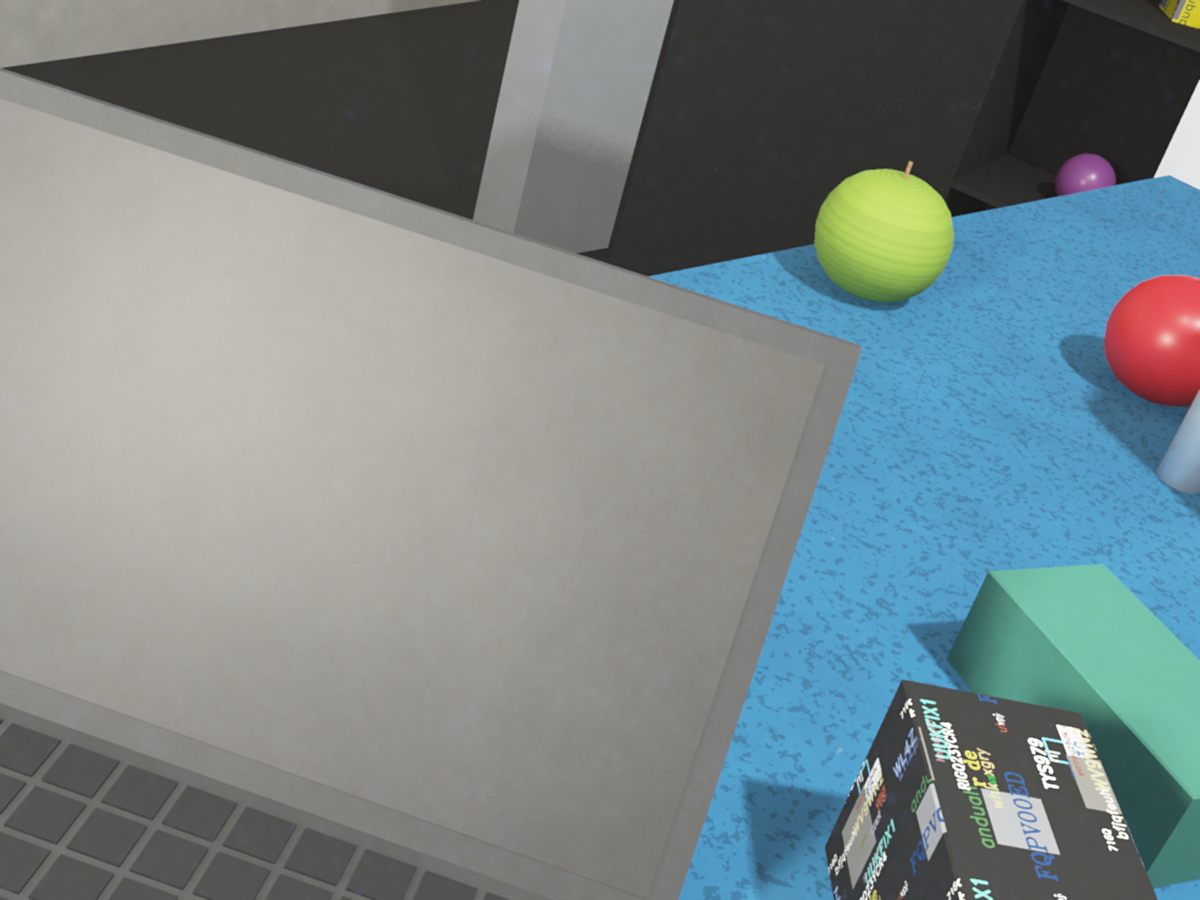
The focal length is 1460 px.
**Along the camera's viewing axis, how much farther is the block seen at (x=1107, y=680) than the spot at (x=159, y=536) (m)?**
0.093 m

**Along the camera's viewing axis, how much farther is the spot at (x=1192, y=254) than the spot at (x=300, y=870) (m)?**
0.717 m

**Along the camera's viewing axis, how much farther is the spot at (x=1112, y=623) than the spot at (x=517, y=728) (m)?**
0.134 m

